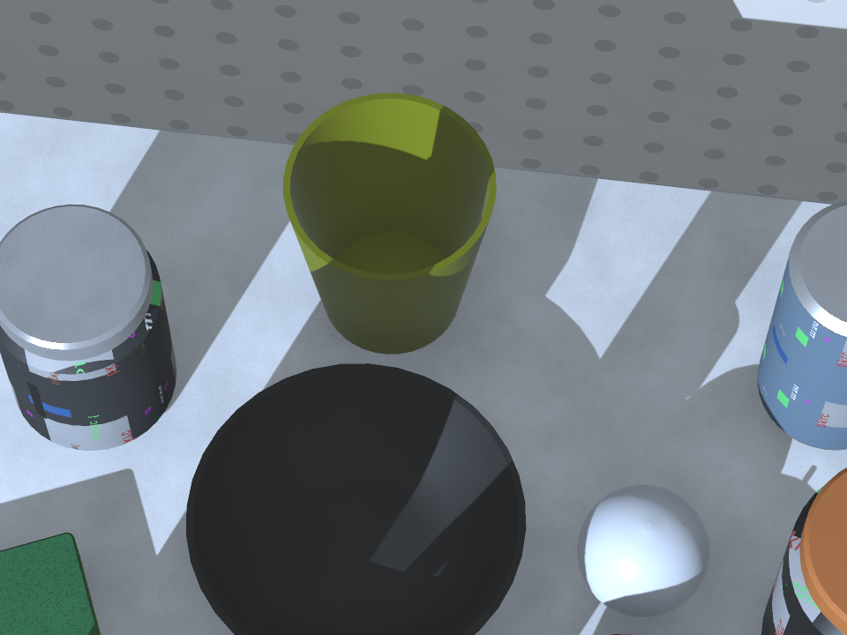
In this photo, does the spot at pixel column 831, row 189 lie less than 200 centimeters from the point the shot was taken from?
yes
Is the spot at pixel column 258, row 618 less than 50 centimeters away from where the picture was taken?
no
does the camera sit more than 50 centimeters from the bowl seen at column 356, row 509
yes
Say the depth of the cup seen at column 390, row 215. (in centimeters) Number only.
123.6
How far is the spot at pixel column 288, row 549 from me, looking through this camera? (in centimeters) Number only.
117.9
